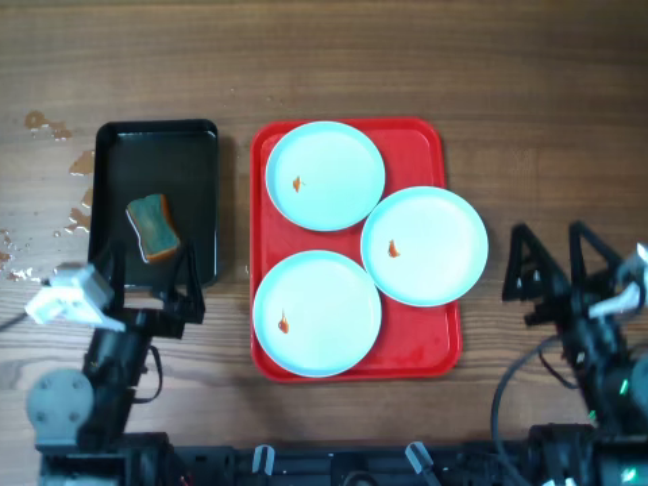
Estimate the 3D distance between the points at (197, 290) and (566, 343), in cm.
37.8
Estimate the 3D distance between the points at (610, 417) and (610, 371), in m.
0.05
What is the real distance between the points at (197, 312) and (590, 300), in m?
0.39
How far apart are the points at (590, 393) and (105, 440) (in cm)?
52.1
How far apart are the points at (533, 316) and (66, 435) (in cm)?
44.4
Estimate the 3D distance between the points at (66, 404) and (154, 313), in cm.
14.7
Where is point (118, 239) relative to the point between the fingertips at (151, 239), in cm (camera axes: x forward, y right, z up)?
1.9, -4.3, 0.0
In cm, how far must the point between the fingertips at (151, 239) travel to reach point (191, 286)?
7.5
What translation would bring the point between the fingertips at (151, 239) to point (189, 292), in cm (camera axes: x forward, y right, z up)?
-2.8, 4.7, -5.5
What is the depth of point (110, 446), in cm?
56.6
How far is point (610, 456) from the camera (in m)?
0.57
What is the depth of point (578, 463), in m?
0.57
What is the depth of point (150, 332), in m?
0.63
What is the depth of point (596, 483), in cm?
56.3
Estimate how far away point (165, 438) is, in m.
0.72
